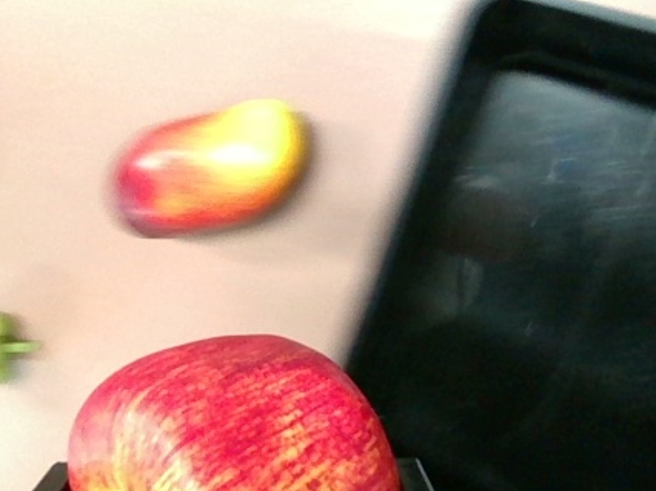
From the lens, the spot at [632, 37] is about 8.3 inches away.
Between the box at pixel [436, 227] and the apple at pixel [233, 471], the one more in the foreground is the apple.
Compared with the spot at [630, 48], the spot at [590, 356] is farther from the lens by 3.1 inches.
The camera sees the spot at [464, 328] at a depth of 12.8 inches.
